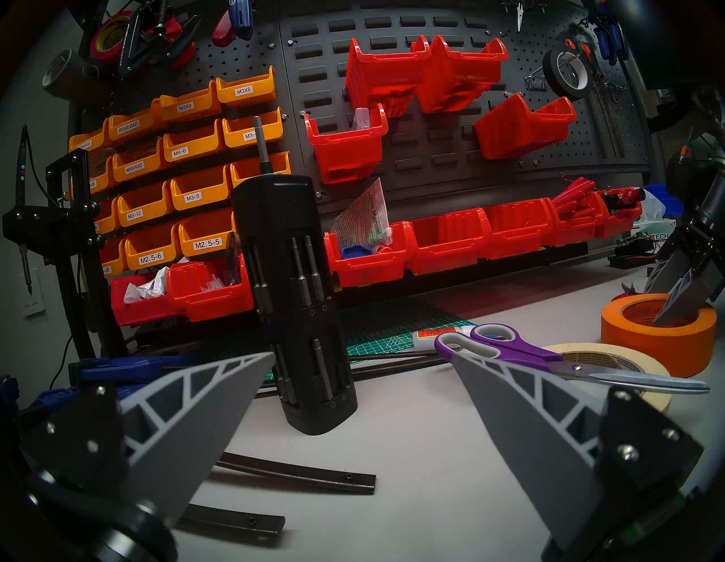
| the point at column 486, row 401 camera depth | 8.8 cm |
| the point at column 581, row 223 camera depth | 36.6 cm |
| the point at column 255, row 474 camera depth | 15.5 cm |
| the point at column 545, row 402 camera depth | 7.0 cm |
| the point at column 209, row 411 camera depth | 7.1 cm |
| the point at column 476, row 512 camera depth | 11.8 cm |
